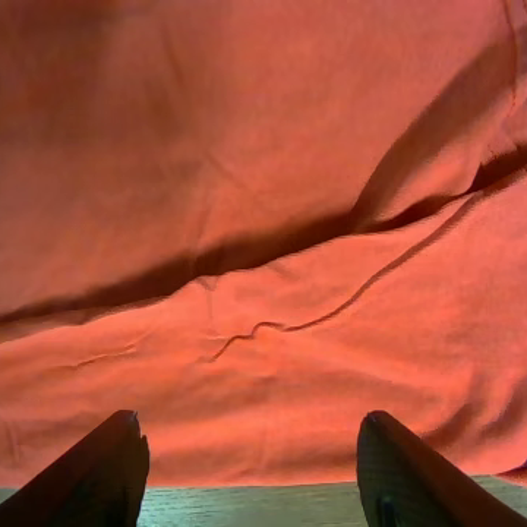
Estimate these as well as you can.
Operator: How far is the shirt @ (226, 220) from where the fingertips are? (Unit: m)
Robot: 0.152m
